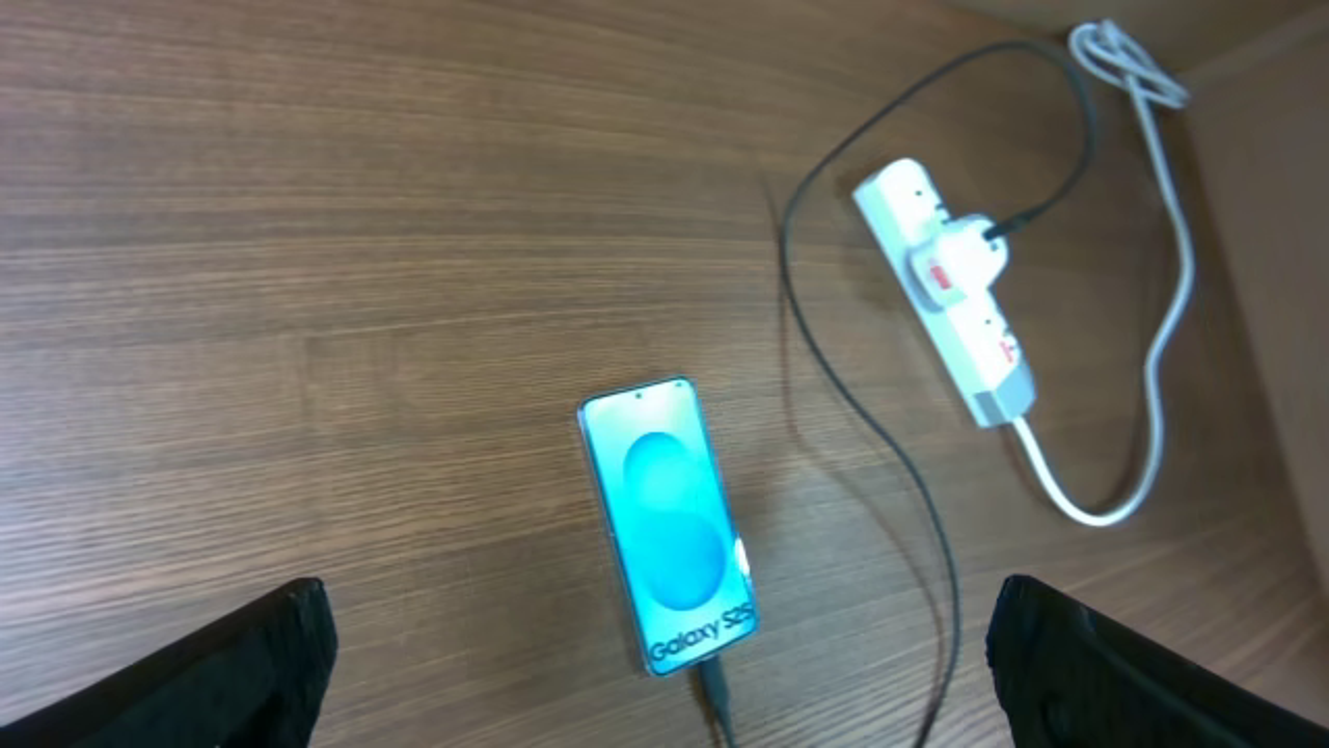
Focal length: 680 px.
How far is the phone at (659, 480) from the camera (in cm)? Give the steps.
Actual size ≈ 14.6 cm
Endpoints: (634, 386), (707, 655)
Size in pixels = √((707 - 634)² + (655 - 386)²) = 279 px
Depth = focal length × actual size / size in pixels = 680 × 14.6 / 279 = 35.6 cm
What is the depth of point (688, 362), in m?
0.392
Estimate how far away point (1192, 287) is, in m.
0.723
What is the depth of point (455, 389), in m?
0.326
